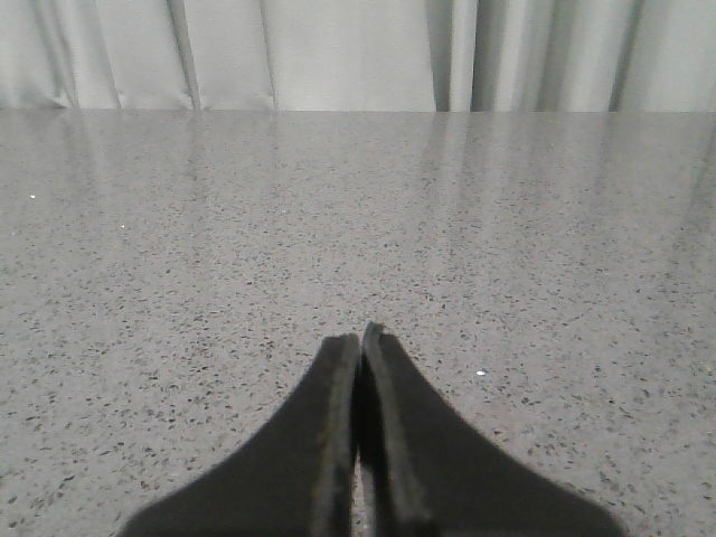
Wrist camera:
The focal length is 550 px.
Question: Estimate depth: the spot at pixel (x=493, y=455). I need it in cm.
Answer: 7.1 cm

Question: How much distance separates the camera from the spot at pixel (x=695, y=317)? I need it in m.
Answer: 0.267 m

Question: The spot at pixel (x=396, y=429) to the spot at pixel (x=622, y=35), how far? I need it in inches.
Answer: 27.6 in

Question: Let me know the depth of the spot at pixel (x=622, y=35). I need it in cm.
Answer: 64.8 cm

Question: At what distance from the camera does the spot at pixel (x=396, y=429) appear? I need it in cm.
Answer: 7.7 cm

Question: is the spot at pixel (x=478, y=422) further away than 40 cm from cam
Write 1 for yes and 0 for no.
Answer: 0

